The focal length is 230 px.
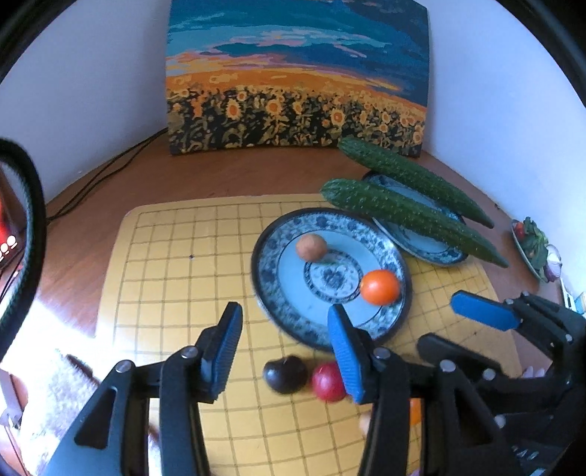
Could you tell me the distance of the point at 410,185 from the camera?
27.5 cm

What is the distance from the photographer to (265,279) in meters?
0.183

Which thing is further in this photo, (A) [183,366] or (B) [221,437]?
(B) [221,437]

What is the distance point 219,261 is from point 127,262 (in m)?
0.095

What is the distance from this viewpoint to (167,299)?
0.165 metres

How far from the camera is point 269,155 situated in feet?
1.088

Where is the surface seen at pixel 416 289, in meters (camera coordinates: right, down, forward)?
(0.127, 0.052, 0.207)

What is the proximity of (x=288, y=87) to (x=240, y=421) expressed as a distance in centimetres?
40.4

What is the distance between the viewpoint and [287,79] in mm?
293

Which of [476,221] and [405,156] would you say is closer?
[476,221]

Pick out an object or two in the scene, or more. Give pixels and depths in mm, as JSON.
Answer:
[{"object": "dark plum", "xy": [284, 373], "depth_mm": 124}, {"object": "yellow grid board", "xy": [173, 264], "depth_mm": 188}, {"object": "blue patterned plate", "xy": [277, 293], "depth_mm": 179}, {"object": "sunflower painting", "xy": [293, 87], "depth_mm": 302}, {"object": "orange", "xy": [380, 286], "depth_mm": 171}, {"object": "small brown fruit", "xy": [311, 246], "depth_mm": 195}]

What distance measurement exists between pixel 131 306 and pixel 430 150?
63.7cm

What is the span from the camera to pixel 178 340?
14.6 cm

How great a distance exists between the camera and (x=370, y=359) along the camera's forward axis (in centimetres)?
7.3

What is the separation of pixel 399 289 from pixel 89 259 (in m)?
0.311

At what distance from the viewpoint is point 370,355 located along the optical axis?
7.4cm

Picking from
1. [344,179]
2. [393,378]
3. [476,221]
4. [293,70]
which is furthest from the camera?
[293,70]

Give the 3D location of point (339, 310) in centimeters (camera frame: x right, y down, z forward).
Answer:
(2.3, 3.5, 10.5)
